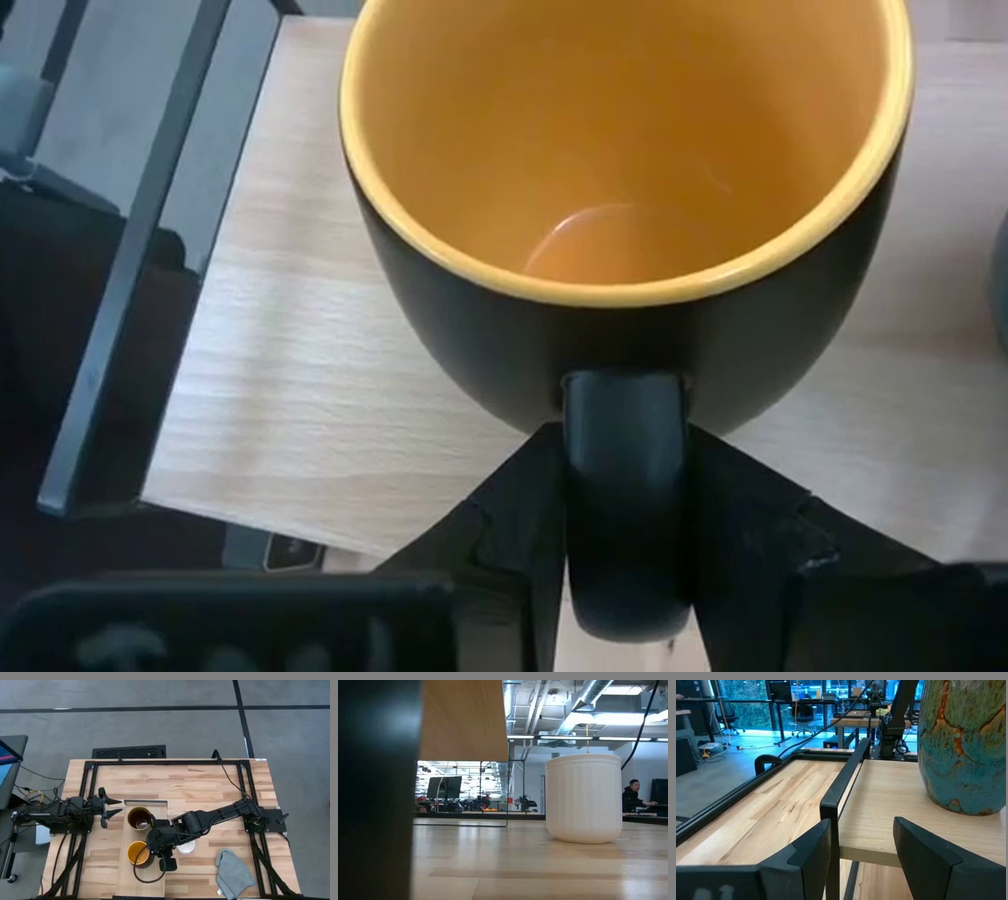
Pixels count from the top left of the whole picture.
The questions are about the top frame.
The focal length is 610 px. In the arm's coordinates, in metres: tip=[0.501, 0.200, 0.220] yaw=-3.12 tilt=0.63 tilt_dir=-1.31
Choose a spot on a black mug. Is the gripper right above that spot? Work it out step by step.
Black mug: at (622, 206)
Going straight down, the gripper lands at: (614, 440)
Offset right in the image: about 0.001 m
Offset up in the image: about 0.063 m
Image right, in the arm's axes = (cos(yaw), sin(yaw)) = (cos(-3.12), sin(-3.12)) = (-1.000, -0.022)
Image up, in the arm's axes = (-sin(yaw), cos(yaw)) = (0.022, -1.000)
Move = offset right * image right + offset up * image up = 0.001 * (-1.000, -0.022) + 0.063 * (0.022, -1.000) = (0.000, -0.063) m
New position = tip + move = (0.501, 0.200) + (0.000, -0.063) = (0.501, 0.137) m
Length of the move = sqrt(0.000^2 + (-0.063)^2) = 0.063 m
Lined up (within 0.02 m)? 0.063 >= 0.02, so no
